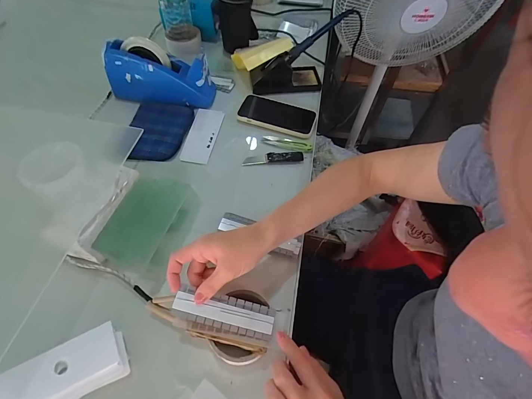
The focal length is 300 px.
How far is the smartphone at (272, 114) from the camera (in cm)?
63.5
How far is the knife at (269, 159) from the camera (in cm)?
57.8
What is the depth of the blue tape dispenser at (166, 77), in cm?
62.5
